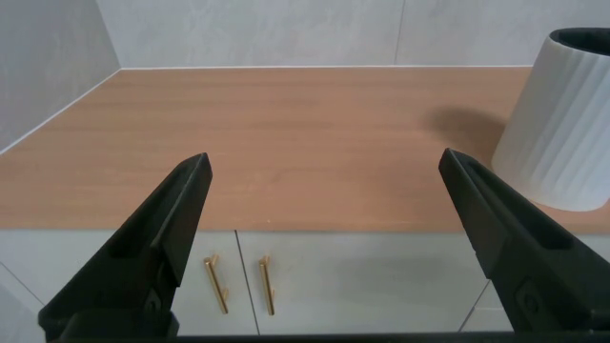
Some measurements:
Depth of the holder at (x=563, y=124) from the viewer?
In this image, the depth of the holder at (x=563, y=124) is roughly 14.2 inches.

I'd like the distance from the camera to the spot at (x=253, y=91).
From where the picture was taken, the spot at (x=253, y=91) is about 29.1 inches away.

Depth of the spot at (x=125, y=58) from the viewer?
Relative to the camera, the spot at (x=125, y=58) sits at a depth of 34.0 inches.

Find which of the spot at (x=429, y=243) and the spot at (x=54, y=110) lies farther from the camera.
Of the pair the spot at (x=429, y=243) and the spot at (x=54, y=110), the one farther out is the spot at (x=54, y=110).

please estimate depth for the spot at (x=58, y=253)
The distance from the camera to the spot at (x=58, y=253) is 18.3 inches.

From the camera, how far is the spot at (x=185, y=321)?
The camera depth at the spot at (x=185, y=321) is 24.1 inches.

